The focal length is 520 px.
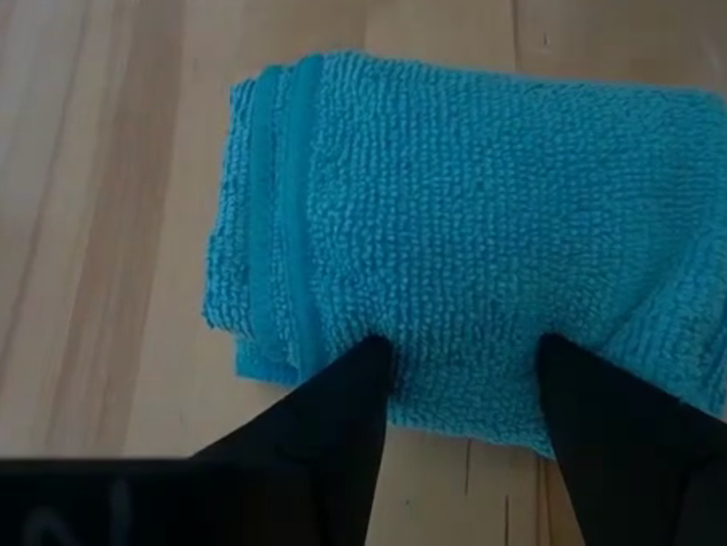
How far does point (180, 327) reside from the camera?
0.492 ft

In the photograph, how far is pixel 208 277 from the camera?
114mm

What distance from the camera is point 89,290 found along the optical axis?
16.5cm

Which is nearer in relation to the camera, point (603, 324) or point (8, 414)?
point (603, 324)

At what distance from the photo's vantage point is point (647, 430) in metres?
0.062

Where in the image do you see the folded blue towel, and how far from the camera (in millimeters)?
(472,247), 98 millimeters

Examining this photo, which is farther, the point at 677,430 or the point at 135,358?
the point at 135,358

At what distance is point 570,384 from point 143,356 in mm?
116

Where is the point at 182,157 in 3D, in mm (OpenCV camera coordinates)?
(-56, -36, 170)

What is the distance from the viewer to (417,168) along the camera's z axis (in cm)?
10.3

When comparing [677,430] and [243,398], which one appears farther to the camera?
[243,398]

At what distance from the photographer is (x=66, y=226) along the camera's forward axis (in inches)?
6.97

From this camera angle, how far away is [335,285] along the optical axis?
0.103m

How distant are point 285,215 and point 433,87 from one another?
0.041 m

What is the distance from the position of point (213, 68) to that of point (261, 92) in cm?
7.4

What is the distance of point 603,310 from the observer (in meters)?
0.094

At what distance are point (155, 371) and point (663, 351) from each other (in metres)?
0.126

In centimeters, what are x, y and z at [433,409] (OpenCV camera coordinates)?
(1.4, 2.8, 10.4)
